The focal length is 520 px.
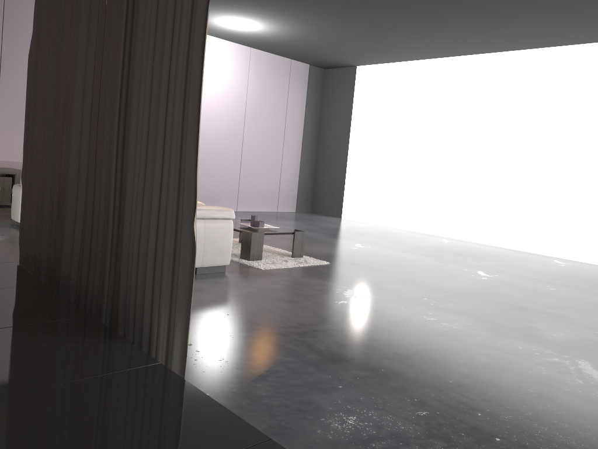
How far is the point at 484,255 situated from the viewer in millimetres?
6819

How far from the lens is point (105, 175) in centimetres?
229

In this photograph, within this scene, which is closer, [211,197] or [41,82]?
[41,82]

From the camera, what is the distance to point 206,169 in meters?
9.02

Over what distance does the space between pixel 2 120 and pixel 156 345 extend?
6.16 metres

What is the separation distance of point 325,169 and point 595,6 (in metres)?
5.88

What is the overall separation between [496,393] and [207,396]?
1518 millimetres

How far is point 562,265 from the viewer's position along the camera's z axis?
664 centimetres

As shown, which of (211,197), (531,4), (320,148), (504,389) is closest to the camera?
(504,389)

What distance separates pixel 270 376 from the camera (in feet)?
7.48

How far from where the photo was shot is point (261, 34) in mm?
8388

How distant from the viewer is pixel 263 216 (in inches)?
360

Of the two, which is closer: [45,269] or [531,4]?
[45,269]

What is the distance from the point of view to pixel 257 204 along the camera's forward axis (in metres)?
9.89

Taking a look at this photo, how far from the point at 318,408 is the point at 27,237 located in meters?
2.03

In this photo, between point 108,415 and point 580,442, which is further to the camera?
point 580,442

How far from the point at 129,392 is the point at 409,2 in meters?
5.87

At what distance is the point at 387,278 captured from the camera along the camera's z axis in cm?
469

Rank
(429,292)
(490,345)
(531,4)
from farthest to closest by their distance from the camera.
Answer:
(531,4), (429,292), (490,345)

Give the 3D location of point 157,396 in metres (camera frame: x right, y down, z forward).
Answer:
(-0.37, 0.51, 1.34)

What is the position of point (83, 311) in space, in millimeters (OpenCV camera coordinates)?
(-824, 431, 1976)

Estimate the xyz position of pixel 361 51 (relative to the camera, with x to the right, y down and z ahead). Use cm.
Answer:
(107, -253, 886)

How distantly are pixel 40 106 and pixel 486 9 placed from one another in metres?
5.22
